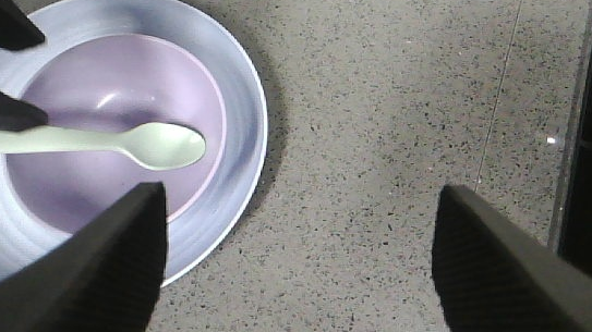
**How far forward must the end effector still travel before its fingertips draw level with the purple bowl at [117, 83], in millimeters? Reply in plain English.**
The gripper's remaining advance to be level with the purple bowl at [117, 83] is 258 millimeters.

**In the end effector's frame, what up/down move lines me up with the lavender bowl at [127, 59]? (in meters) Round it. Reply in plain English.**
The up/down move of the end effector in its own frame that lines it up with the lavender bowl at [127, 59] is 0.04 meters down.

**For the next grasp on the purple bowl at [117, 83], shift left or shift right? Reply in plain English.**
With respect to the fingers, the purple bowl at [117, 83] is located on the left.

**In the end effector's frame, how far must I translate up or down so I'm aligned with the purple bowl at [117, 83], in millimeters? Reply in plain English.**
The up/down offset of the purple bowl at [117, 83] from the tool axis, in the gripper's own frame, is 62 millimeters down.

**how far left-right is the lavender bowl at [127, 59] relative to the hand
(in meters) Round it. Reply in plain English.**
For the fingers to line up with the lavender bowl at [127, 59], the hand should shift 0.12 meters left.

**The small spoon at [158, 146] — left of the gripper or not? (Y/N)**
Y

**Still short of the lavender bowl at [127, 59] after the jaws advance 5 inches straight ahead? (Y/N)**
Y

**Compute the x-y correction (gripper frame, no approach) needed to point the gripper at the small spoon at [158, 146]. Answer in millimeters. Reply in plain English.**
To center the small spoon at [158, 146] on the tool axis, the gripper moves 95 millimeters left and 95 millimeters down.

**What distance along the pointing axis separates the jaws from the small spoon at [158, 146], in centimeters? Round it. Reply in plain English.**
The axial distance from the jaws to the small spoon at [158, 146] is 22 centimeters.

